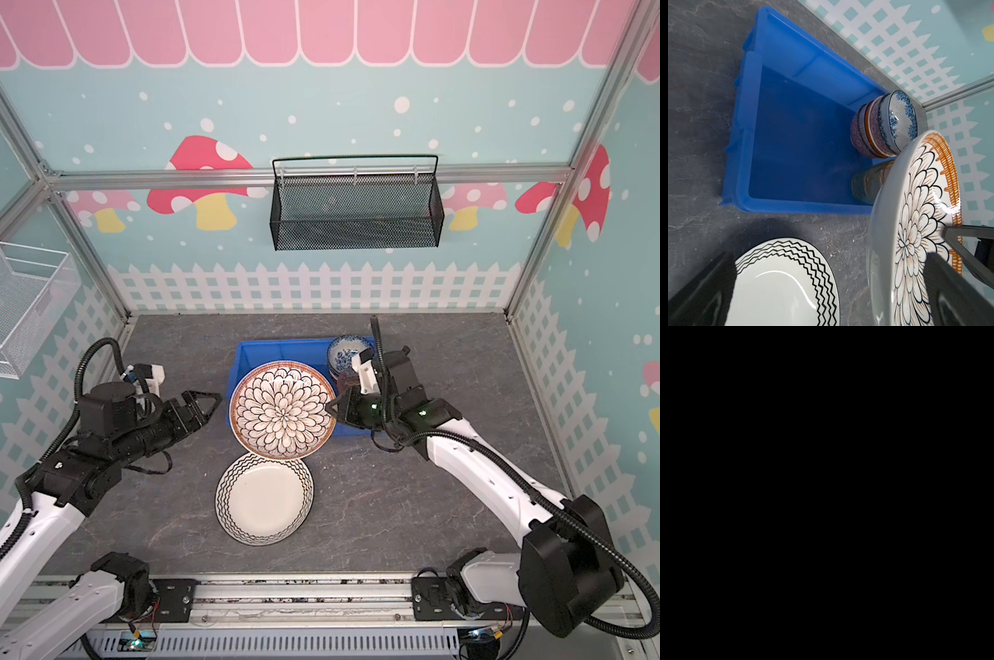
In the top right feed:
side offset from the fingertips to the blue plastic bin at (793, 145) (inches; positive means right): -2
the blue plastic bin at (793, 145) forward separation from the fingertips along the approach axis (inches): 11
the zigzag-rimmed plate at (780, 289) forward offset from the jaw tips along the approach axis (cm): 11
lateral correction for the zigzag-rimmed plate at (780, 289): left
